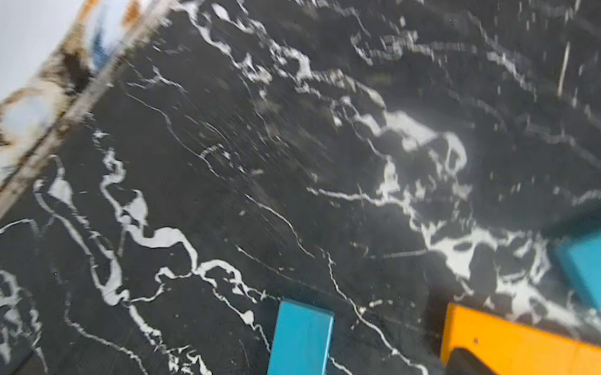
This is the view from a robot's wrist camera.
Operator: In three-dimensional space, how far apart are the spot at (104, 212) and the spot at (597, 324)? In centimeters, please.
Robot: 28.5
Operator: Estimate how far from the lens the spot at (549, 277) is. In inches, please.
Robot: 9.4
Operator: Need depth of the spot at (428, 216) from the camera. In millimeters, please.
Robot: 245
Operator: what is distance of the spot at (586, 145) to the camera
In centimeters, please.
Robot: 24.1
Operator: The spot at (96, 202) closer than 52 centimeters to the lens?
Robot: yes
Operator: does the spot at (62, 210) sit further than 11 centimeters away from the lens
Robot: yes
